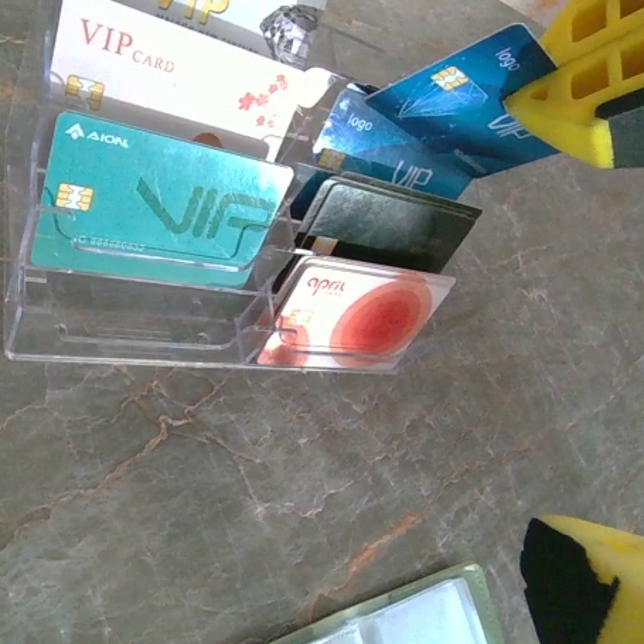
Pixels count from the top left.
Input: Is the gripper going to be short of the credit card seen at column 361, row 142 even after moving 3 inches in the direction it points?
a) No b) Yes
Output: b
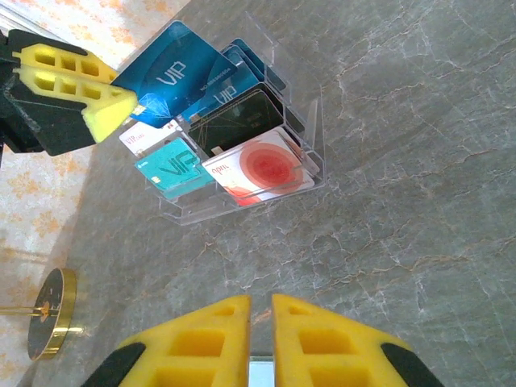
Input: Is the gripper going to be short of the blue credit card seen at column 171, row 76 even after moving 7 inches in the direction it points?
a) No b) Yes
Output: a
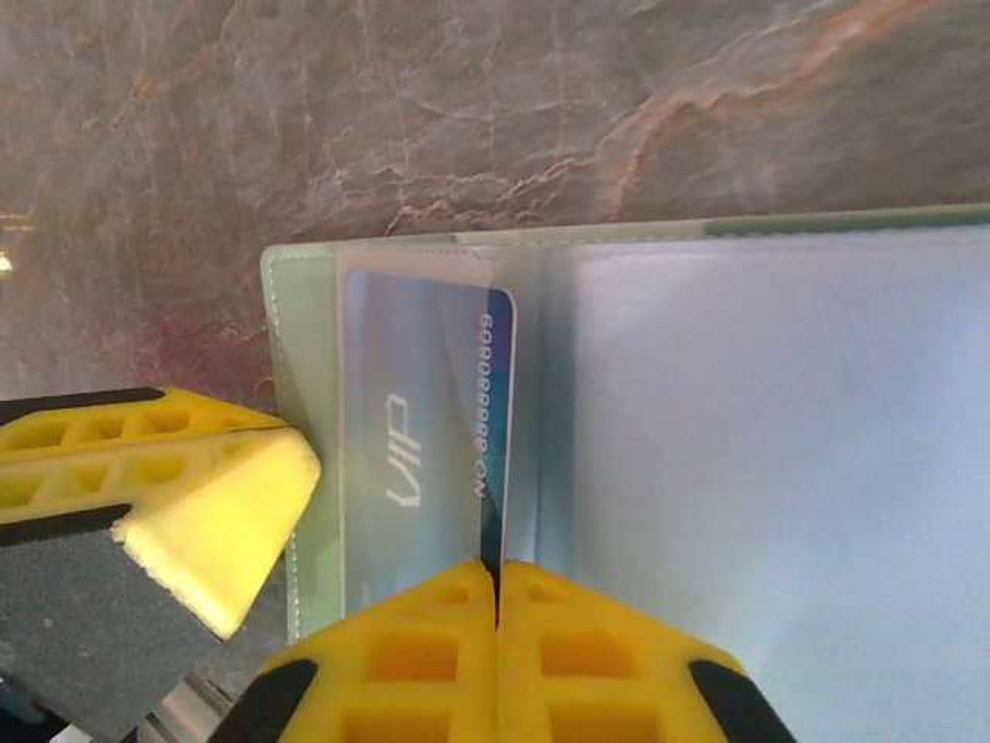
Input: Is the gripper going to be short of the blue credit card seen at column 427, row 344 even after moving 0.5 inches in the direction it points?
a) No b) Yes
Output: b
